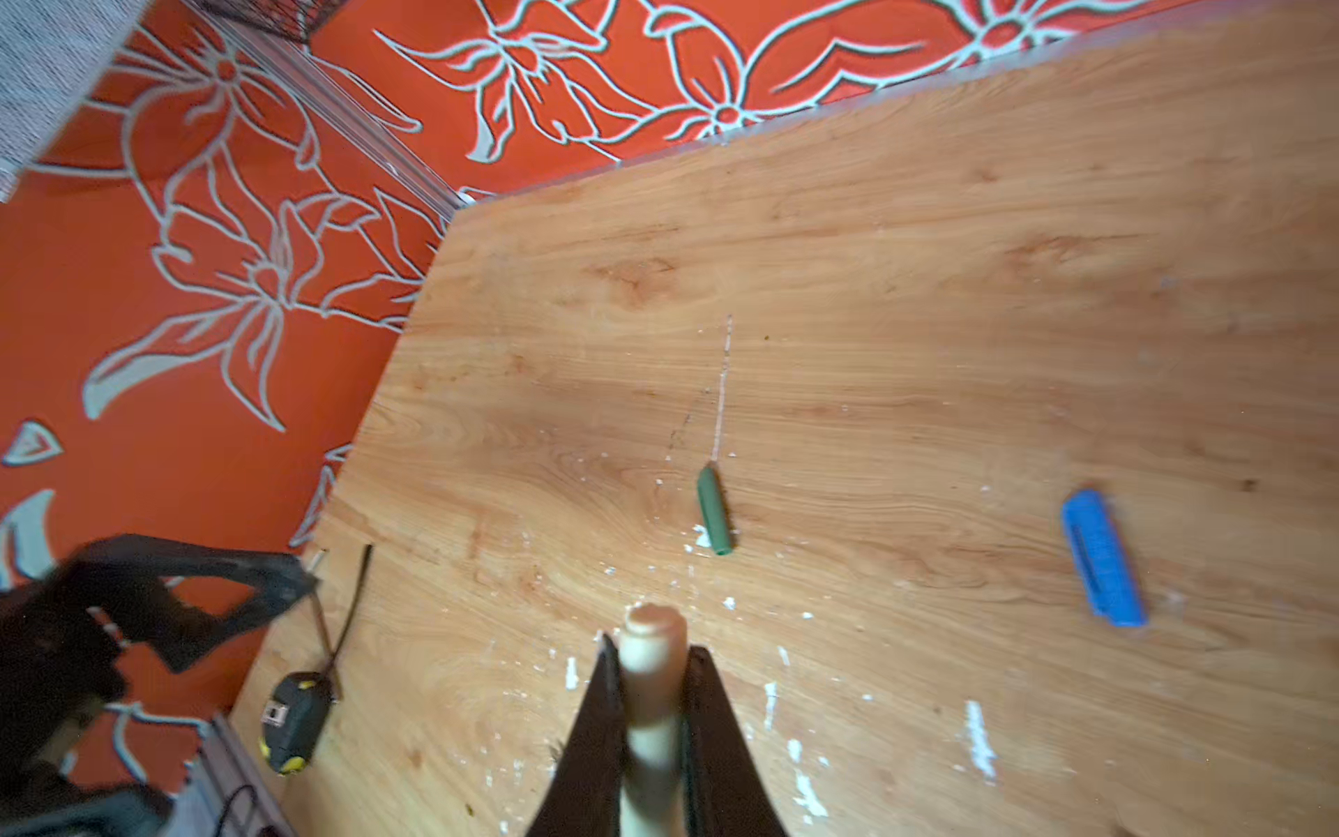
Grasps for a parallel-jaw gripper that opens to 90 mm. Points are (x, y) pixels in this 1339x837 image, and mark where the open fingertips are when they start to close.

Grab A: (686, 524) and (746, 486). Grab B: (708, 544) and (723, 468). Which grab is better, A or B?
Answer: A

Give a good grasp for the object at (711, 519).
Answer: [[694, 521], [740, 502]]

